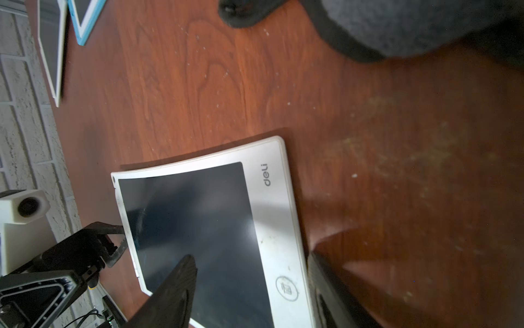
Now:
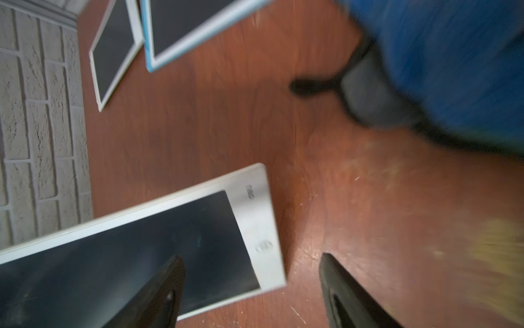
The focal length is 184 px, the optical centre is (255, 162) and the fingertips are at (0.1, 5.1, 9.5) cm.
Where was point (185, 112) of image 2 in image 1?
[120, 92]
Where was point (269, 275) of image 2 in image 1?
out of view
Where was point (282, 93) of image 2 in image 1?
[218, 31]
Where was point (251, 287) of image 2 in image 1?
out of view
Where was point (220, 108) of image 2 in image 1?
[151, 76]
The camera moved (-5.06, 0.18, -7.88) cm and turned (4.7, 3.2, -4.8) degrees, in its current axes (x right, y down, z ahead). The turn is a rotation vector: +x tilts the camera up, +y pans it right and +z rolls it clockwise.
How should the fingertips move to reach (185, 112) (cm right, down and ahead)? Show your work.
In image 1: (120, 92)
Lens distortion: small
Without the rotation = (120, 92) rotated by (-4.7, -3.2, 4.8) degrees = (114, 95)
Shift in x = 114 − 185 = -71 px
Pixels from centre = 114 − 255 = -141 px
Depth = (focal length × move right − pixels from centre × move ahead) ÷ shift = (184 × (-5.06) − (-141) × (-7.88)) ÷ (-71) = (-931.04 − 1111.08) ÷ (-71) = -2042.12 ÷ (-71) = 28.8 cm
Right of the camera ≈ -10.9 cm
Down from the camera ≈ -7.2 cm
From the fingertips = (right, down, depth) − fingertips = (-10.9, -7.2, 28.8) − (0.1, 5.1, 9.5) = (-11.0, -12.3, 19.3) cm
Between the fingers? no
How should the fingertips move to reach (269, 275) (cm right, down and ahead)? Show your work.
In image 1: out of view, so can't triangulate
Depth by eye ≈ 18.4 cm
Right of the camera ≈ 1.4 cm
Down from the camera ≈ 10.6 cm
From the fingertips = (right, down, depth) − fingertips = (1.4, 10.6, 18.4) − (0.1, 5.1, 9.5) = (1.3, 5.5, 8.9) cm
Between the fingers? no
